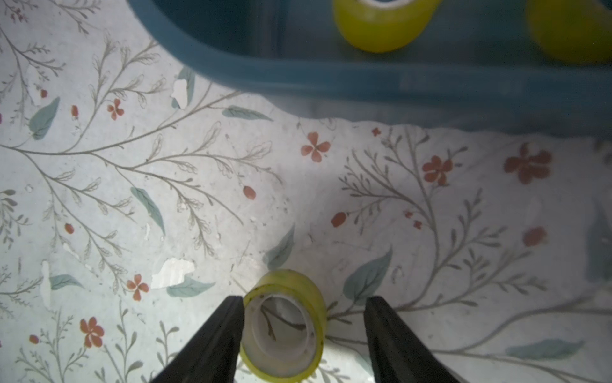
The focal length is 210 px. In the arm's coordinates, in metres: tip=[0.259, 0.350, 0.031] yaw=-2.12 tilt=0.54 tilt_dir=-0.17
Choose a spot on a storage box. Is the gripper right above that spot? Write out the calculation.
Storage box: at (364, 79)
Spot straight below the gripper: (305, 307)
Gap right in the picture ≈ 0.024 m
Gap up in the picture ≈ 0.068 m
Picture right, in the arm's axes = (cos(yaw), sin(yaw)) = (cos(-2.12), sin(-2.12)) = (-0.522, -0.853)
Picture up, in the arm's axes = (-sin(yaw), cos(yaw)) = (0.853, -0.522)
Move = gap right * picture right + gap up * picture up = 0.024 * (-0.522, -0.853) + 0.068 * (0.853, -0.522) = (0.045, -0.056) m
New position = tip + move = (0.259, 0.350) + (0.045, -0.056) = (0.304, 0.294) m
Length of the move = sqrt(0.045^2 + (-0.056)^2) = 0.072 m
Lined up (within 0.02 m)? 0.072 >= 0.02, so no
